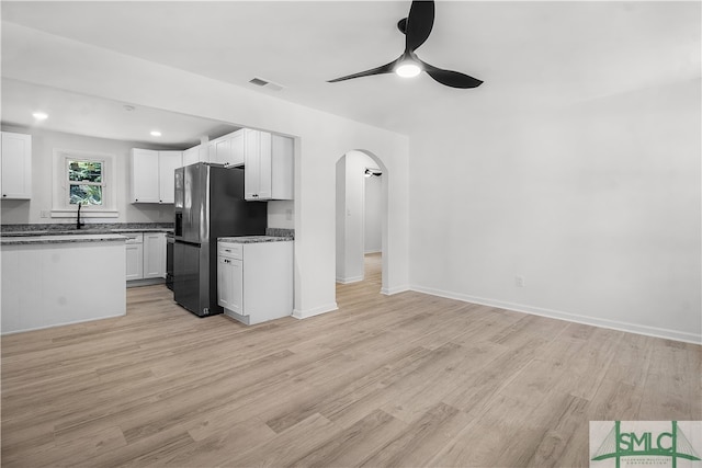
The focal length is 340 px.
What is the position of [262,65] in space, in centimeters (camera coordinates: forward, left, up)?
(290, 75, 143)

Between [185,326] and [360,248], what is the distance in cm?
348

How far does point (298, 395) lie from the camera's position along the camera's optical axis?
2211 millimetres

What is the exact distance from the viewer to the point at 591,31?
2.36m

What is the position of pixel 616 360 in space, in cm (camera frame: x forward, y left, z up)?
(280, -217, -103)

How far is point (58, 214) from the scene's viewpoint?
5438 millimetres

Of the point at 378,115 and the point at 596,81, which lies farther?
the point at 378,115

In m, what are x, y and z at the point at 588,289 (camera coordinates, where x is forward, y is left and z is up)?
(3.73, -2.59, -0.61)

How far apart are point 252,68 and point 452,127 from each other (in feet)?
9.58

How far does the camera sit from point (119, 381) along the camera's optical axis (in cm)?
238

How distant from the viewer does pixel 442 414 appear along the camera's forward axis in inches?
78.9

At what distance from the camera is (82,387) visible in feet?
7.57

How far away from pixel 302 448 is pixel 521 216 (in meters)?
3.68

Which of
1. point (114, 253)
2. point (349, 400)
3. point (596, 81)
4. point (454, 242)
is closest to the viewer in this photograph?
point (349, 400)

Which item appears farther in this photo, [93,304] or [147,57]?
[93,304]

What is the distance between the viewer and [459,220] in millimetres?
4809

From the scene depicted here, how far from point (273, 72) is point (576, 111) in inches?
127

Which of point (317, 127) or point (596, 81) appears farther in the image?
point (317, 127)

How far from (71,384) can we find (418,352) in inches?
101

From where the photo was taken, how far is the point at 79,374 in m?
2.50

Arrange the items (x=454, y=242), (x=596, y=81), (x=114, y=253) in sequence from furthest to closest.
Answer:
(x=454, y=242) → (x=114, y=253) → (x=596, y=81)

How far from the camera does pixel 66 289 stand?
11.8 feet

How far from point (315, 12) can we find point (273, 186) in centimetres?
200
